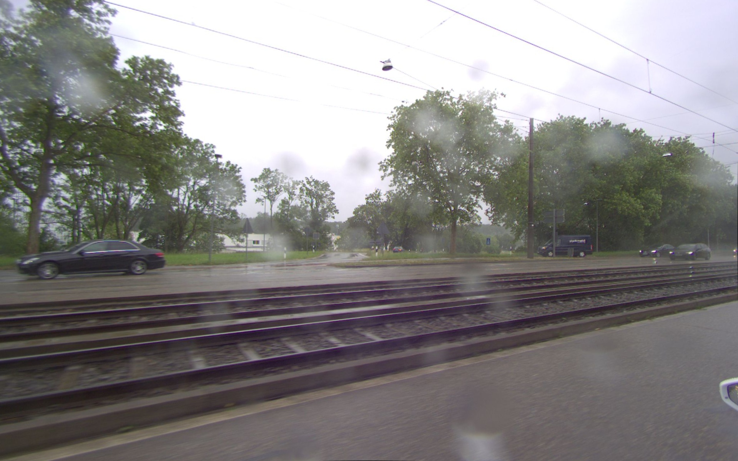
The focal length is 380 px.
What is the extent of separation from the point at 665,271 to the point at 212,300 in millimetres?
18907

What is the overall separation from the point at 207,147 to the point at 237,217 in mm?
9998

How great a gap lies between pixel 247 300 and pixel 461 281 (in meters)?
6.84

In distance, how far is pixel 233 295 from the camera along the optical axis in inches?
365

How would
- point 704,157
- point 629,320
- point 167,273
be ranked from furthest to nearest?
1. point 704,157
2. point 167,273
3. point 629,320

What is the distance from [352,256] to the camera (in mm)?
23842

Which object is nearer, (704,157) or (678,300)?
(678,300)

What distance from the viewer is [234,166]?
47.5 m

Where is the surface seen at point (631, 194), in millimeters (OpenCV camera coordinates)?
(30912, -4422, 45021)

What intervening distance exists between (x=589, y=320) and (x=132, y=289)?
10.6m

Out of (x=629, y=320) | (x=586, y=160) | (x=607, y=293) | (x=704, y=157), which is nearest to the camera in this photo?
(x=629, y=320)

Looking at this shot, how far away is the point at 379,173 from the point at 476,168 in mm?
9684

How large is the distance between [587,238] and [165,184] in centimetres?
4082

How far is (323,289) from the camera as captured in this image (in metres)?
9.93

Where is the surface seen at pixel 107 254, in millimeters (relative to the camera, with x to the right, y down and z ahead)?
(-10577, 815, 15146)

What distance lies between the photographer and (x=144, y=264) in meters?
16.0

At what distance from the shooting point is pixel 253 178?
6913 centimetres

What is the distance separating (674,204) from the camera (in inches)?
2079

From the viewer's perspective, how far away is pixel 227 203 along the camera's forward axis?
47955mm

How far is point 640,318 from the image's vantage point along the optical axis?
22.2 ft

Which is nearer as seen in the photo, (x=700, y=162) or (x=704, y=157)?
(x=700, y=162)

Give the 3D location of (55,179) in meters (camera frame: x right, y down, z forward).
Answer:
(-20.32, -3.33, 24.30)

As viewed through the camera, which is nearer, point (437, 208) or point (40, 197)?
point (40, 197)
